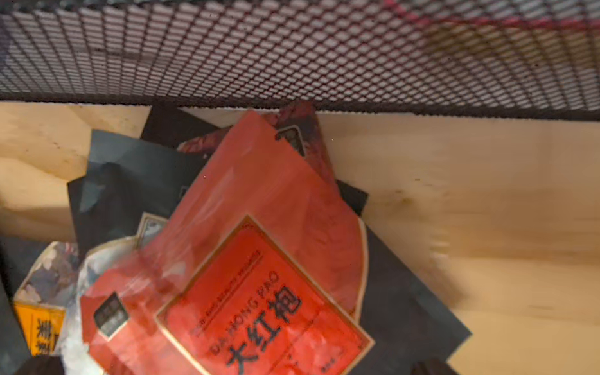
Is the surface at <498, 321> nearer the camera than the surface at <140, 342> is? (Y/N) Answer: N
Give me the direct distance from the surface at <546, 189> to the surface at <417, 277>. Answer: 4.7 centimetres
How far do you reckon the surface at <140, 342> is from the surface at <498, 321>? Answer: 10.6 centimetres
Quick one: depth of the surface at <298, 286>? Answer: 12.3 centimetres
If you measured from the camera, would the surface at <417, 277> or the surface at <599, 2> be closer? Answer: the surface at <599, 2>
